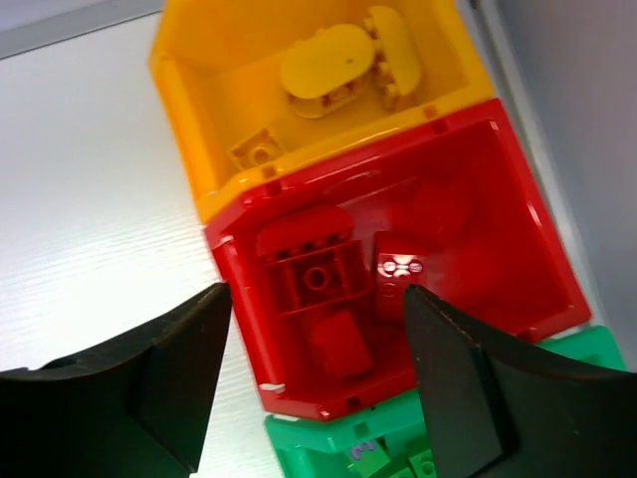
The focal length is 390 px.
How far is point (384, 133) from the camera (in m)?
0.202
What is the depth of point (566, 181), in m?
0.294
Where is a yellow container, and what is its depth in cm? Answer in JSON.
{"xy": [220, 50], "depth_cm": 24.9}
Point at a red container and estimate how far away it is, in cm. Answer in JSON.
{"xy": [434, 206], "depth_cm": 25.7}
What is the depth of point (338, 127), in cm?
27.5
